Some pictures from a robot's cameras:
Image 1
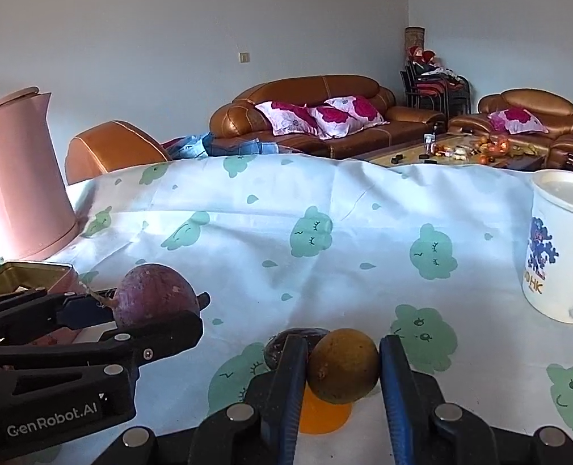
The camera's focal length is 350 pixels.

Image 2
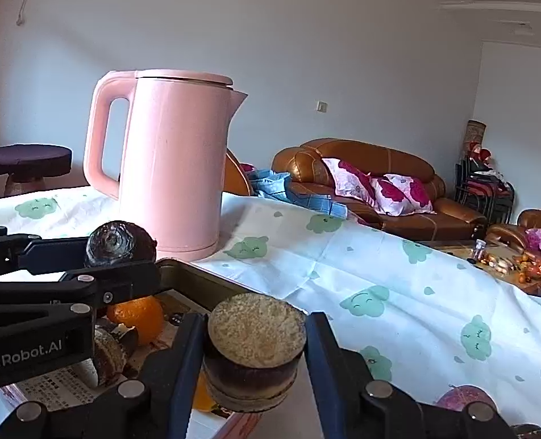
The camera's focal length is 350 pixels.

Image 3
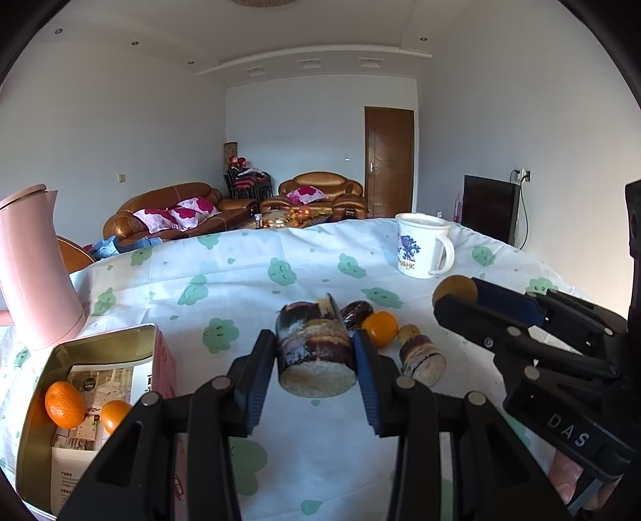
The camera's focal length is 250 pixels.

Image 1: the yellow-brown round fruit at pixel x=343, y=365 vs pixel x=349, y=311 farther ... Pixel x=349, y=311.
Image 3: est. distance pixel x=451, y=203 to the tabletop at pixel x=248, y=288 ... 3094 mm.
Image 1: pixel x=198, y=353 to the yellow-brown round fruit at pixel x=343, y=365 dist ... 147 mm.
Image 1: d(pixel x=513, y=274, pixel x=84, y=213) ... 573 mm.
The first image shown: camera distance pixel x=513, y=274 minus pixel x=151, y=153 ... -1057 mm.
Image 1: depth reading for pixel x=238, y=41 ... 2662 mm.
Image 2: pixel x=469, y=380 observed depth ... 269 mm.
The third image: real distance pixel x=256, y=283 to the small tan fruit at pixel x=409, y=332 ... 239 mm.
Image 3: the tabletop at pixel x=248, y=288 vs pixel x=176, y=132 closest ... The tabletop at pixel x=248, y=288.
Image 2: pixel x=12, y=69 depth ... 1723 mm.
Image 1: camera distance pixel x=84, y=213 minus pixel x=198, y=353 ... 263 mm.
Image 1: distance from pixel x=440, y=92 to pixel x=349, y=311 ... 3878 mm.
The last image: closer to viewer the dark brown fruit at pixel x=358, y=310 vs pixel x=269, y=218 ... The dark brown fruit at pixel x=358, y=310.
